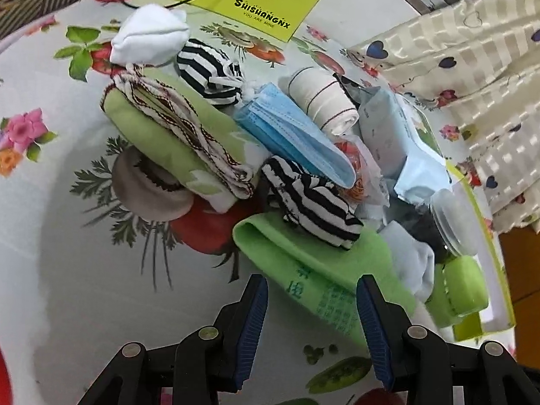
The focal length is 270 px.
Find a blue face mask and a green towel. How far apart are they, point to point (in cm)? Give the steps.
Blue face mask: at (271, 116), depth ~ 15.2 cm
Green towel: at (317, 274), depth ~ 13.0 cm
Gap across the image ~ 9.3 cm
Depth gap = 15.2 - 13.0 = 2.2 cm
Distance = sqrt(gap across the image**2 + depth gap**2) = sqrt(9.3**2 + 2.2**2) = 9.6 cm
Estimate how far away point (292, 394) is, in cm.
11.9
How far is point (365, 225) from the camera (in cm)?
16.5
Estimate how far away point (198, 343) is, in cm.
7.1
